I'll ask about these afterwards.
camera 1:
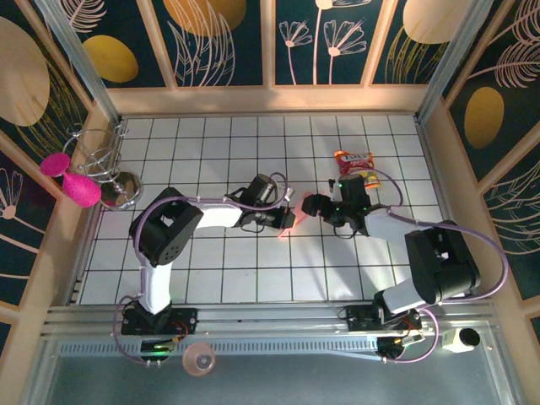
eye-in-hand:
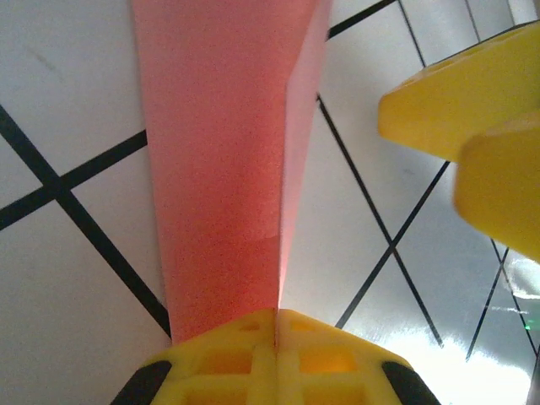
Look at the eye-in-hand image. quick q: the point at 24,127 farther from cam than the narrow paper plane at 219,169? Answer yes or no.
No.
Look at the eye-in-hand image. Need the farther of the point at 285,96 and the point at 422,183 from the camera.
The point at 422,183.
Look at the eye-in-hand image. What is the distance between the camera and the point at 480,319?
Roughly 0.217 meters.
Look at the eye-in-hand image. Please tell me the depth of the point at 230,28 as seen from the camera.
Roughly 0.113 meters.
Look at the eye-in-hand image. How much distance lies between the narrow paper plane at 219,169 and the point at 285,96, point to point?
Roughly 0.040 meters.
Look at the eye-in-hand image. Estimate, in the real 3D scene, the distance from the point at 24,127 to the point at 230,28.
Roughly 0.070 meters.
